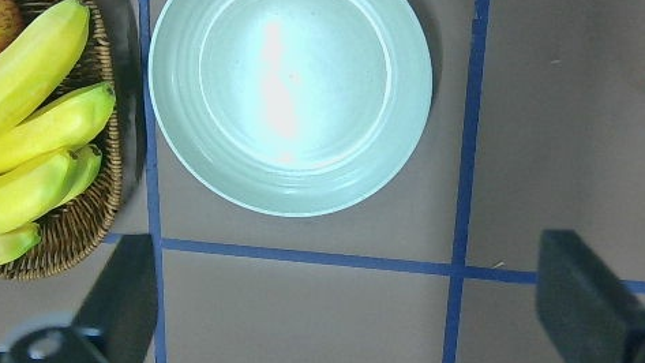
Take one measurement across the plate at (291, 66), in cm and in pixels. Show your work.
Actual span ~ 19.6 cm
Edge pixels: (149, 76), (431, 76)
Span in pixels = 431 - 149 = 282 px
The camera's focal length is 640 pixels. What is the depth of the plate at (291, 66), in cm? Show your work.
Depth = focal length * actual span / span in pixels = 640 * 19.6 / 282 = 44.5 cm
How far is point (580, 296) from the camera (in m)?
0.12
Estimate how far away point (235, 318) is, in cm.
52.4
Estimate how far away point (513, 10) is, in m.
0.42
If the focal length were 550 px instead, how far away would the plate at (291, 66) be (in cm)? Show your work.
Depth = focal length * actual span / span in pixels = 550 * 19.6 / 282 = 38.2 cm
